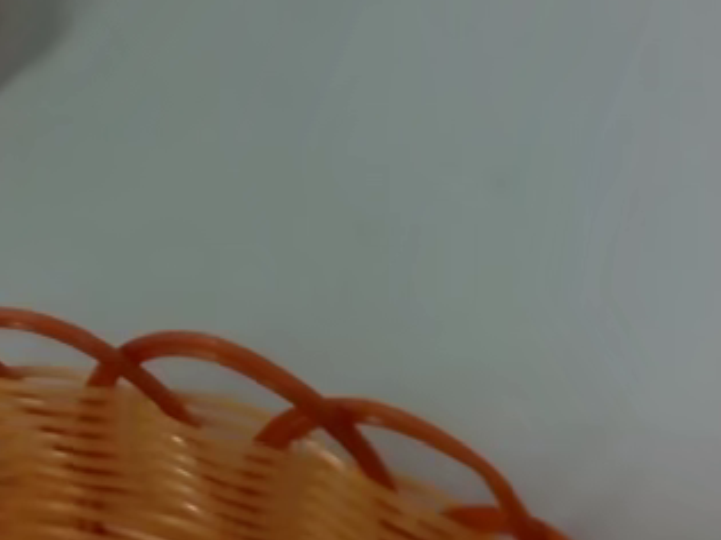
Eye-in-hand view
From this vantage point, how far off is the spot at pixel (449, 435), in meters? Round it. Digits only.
0.23
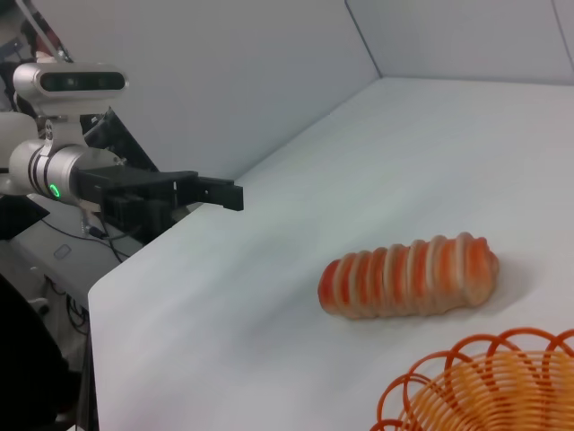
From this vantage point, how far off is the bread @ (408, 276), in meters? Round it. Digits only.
0.39
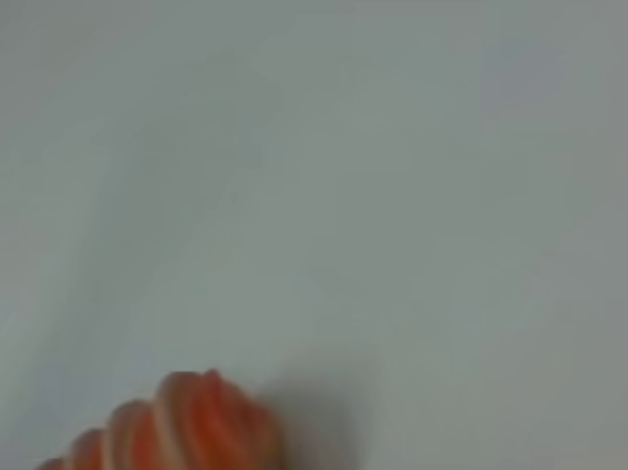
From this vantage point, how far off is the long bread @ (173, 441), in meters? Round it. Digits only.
0.38
